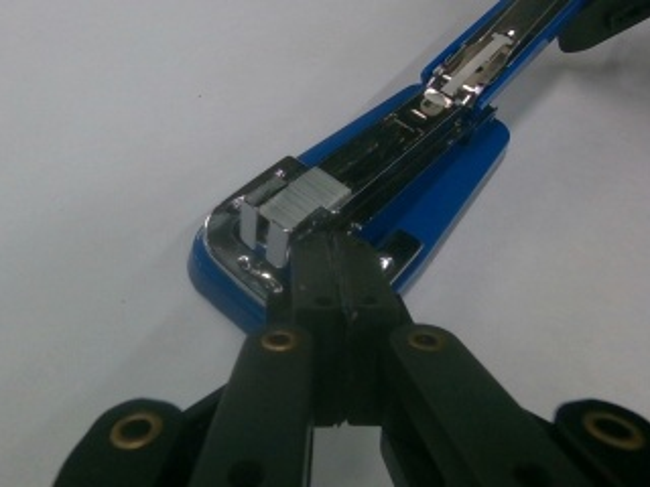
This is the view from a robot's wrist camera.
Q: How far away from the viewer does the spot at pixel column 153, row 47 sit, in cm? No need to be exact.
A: 20 cm
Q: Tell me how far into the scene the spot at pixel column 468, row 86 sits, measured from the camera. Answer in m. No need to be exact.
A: 0.16 m
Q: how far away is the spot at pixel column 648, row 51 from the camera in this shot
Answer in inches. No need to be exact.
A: 11 in
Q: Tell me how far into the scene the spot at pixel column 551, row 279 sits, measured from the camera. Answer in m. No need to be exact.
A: 0.15 m
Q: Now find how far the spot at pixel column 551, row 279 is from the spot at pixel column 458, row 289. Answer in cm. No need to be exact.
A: 3 cm
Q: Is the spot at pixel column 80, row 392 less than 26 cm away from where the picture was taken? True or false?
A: true
